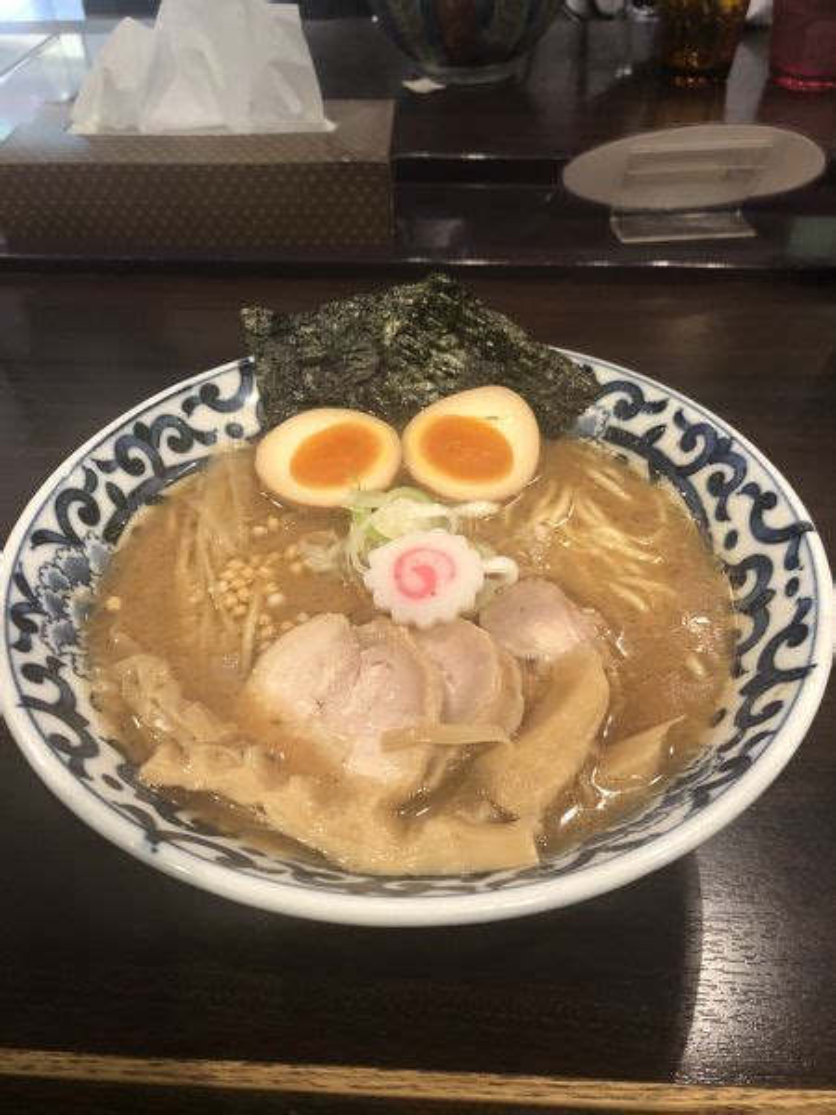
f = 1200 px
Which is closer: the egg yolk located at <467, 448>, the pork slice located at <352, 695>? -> The pork slice.
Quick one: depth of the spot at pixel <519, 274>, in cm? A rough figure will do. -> 54 cm.
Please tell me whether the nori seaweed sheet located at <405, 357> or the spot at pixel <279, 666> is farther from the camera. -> The nori seaweed sheet located at <405, 357>.
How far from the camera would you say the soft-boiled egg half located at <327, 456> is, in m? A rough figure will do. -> 0.41 m.
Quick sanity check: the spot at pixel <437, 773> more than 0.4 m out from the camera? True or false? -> False.
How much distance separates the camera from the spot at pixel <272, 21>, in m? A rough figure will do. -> 0.54 m.
